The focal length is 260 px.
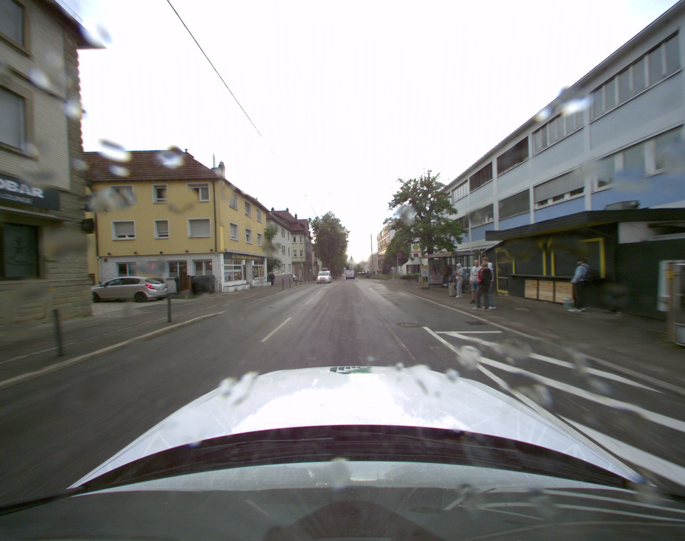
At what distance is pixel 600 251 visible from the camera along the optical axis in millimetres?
7964

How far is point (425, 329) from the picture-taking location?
659 centimetres

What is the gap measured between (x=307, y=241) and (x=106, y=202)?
5982 cm

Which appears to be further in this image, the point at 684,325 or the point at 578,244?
the point at 578,244

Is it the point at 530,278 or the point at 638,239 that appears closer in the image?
the point at 638,239

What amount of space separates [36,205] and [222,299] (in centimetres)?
910

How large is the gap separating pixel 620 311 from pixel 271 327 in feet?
33.3

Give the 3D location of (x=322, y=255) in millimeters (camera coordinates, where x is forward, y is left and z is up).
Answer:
(60605, 5825, 3127)

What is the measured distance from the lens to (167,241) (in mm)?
20317

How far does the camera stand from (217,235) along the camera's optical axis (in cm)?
2004

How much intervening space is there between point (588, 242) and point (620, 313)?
2.31 m

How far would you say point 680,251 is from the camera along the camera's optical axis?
19.9ft

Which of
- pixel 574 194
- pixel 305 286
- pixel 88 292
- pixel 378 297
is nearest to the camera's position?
pixel 88 292

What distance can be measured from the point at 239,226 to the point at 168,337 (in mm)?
19385

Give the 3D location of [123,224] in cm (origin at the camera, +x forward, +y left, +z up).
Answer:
(2052, 1790, 354)

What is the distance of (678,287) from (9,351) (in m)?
13.7

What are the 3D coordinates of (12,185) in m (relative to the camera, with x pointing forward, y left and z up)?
(7.40, 9.66, 2.37)

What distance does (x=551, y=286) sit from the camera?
9.77m

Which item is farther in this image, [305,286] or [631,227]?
[305,286]

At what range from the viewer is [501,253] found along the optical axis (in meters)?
14.5

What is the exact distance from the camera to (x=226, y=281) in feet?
71.4

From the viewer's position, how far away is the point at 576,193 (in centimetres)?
1338

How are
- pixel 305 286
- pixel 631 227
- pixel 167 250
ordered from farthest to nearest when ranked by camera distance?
pixel 305 286, pixel 167 250, pixel 631 227
